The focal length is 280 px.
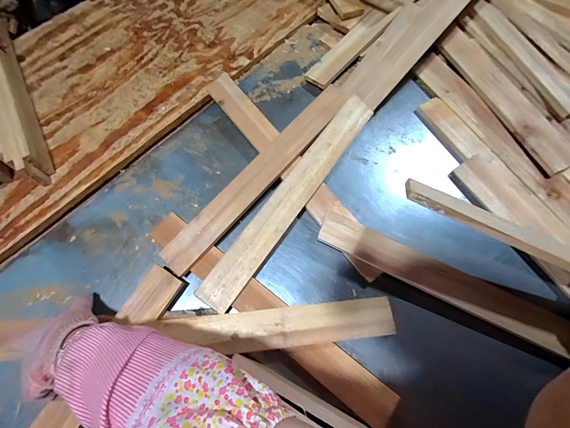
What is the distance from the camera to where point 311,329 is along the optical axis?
0.450 m

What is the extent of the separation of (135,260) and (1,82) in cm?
45.5

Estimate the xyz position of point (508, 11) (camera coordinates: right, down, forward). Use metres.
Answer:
(0.518, -0.468, 0.649)

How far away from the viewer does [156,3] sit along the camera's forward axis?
752 mm

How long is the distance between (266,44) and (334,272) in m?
0.562

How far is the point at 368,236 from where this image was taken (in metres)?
0.504

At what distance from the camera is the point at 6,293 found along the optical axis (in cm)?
47.2

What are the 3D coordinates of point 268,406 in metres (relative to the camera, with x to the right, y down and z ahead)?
(-0.013, 0.157, 0.229)

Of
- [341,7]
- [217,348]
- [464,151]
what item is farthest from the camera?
[341,7]

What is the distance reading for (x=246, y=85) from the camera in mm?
666

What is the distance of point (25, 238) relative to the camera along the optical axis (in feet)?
1.653

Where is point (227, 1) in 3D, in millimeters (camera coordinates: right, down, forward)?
(-155, -571, 755)

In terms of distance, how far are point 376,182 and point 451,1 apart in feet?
1.161

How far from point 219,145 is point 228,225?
0.651ft

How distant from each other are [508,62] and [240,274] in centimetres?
71.4

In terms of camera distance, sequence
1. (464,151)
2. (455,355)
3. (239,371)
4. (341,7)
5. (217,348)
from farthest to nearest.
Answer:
1. (341,7)
2. (464,151)
3. (455,355)
4. (217,348)
5. (239,371)

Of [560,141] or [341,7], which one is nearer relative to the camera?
[560,141]

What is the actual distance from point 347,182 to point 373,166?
0.225 ft

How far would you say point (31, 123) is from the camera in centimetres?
55.1

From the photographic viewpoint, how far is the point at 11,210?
0.510 metres

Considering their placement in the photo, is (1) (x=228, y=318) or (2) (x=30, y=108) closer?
(1) (x=228, y=318)

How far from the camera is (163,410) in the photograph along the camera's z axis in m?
0.236

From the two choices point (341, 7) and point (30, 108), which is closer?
point (30, 108)
